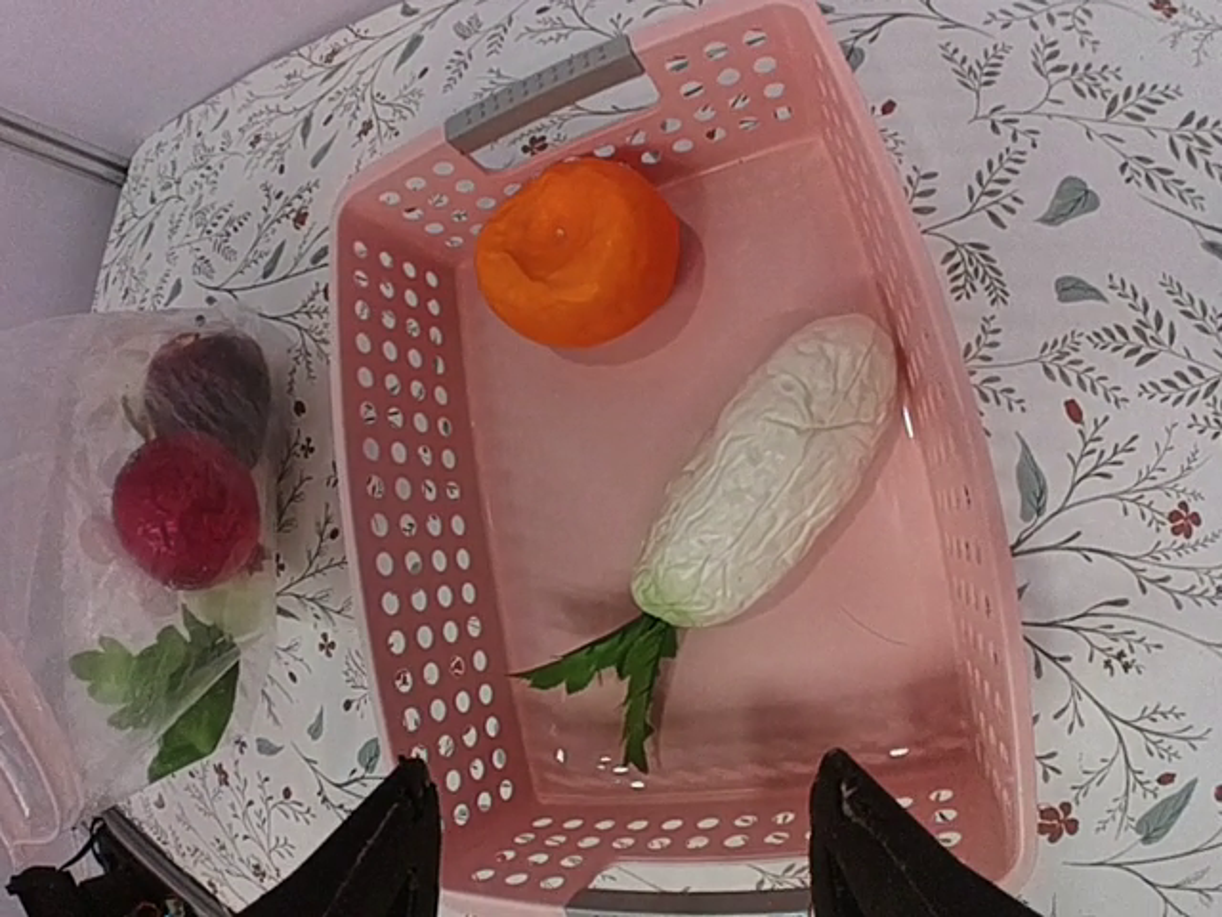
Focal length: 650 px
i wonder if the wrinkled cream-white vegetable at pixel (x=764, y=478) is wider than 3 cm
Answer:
Yep.
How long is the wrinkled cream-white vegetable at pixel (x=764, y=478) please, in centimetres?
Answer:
12.4 cm.
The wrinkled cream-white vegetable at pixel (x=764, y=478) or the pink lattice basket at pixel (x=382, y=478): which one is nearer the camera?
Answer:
The wrinkled cream-white vegetable.
